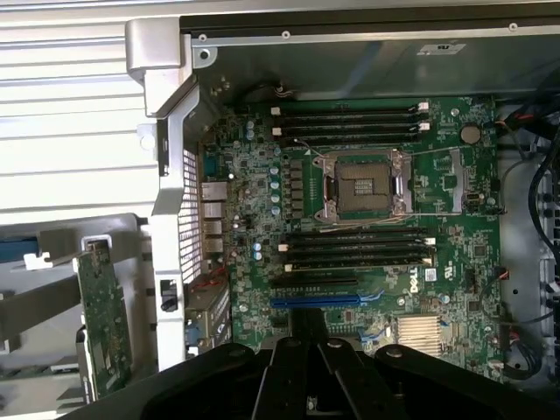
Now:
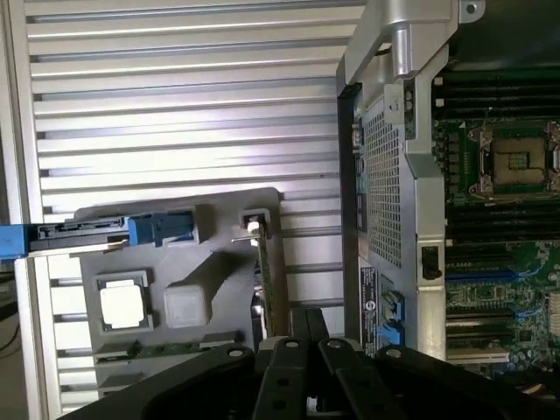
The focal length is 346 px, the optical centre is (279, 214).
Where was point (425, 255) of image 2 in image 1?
[164, 288]
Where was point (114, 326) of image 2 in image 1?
out of view
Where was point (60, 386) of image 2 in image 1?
out of view
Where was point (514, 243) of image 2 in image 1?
[362, 268]
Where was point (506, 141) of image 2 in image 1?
[350, 167]
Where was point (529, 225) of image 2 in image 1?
[375, 250]
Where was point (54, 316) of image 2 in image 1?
out of view
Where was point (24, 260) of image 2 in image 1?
out of view
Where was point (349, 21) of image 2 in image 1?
hidden
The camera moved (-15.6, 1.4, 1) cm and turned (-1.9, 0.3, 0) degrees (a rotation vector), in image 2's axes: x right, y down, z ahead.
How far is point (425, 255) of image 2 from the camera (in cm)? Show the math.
Match in image 1: (164, 288)
Lens distortion: small
Corrected for the turn = (164, 288) rotated by (1.9, -0.3, 0) degrees = (163, 276)
Shift in x = 163 - 425 = -262 px
Pixels from centre = 163 - 279 = -116 px
Depth = (focal length · move right - pixels from centre · move ahead) / shift = (346 · (-15.6) - (-116) · 1) / (-262) = (-5397.6 - (-116)) / (-262) = -5281.6 / (-262) = 20.2 cm
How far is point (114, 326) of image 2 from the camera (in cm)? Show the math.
Match in image 1: out of view, so can't triangulate
Estimated depth ≈ 35.4 cm
